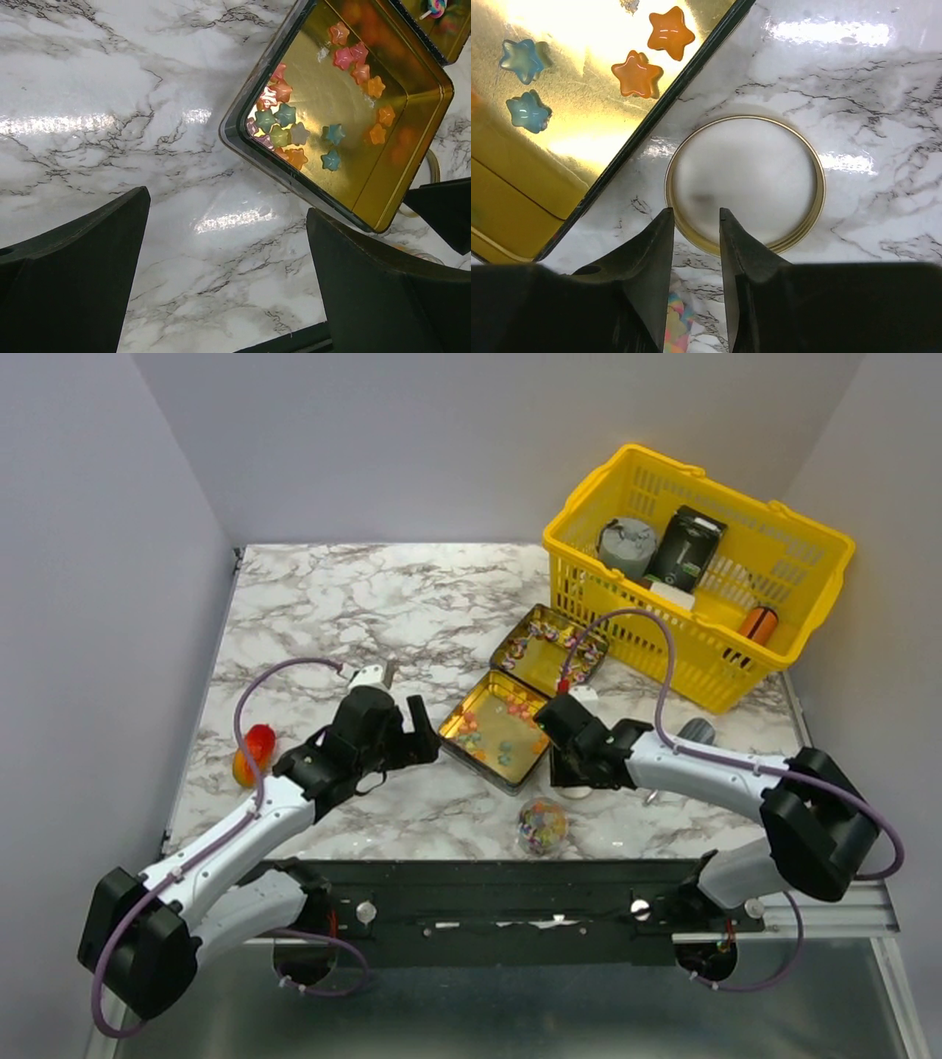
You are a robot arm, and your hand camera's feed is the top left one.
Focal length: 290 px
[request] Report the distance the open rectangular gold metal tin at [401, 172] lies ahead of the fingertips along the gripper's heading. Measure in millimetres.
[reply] around 103 millimeters
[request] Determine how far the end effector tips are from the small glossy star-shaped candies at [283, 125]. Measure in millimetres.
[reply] around 140 millimeters
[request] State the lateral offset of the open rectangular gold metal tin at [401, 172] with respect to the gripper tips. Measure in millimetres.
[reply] 167 millimeters to the right
